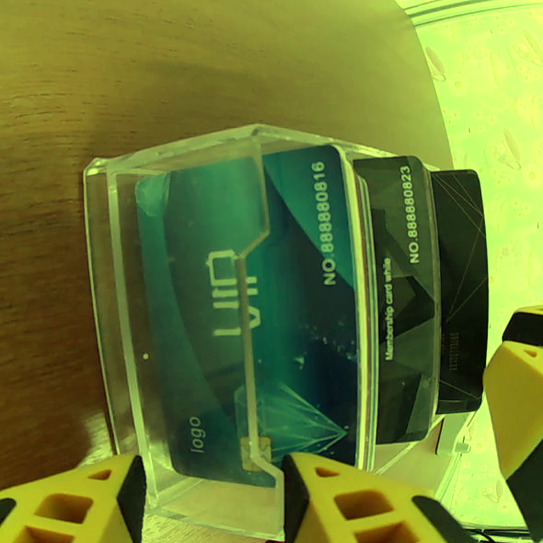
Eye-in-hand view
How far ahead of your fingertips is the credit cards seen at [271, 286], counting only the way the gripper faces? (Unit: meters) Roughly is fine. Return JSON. {"value_m": 0.01}
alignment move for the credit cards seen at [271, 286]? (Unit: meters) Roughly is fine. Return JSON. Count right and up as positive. {"right_m": 0.01, "up_m": 0.05}
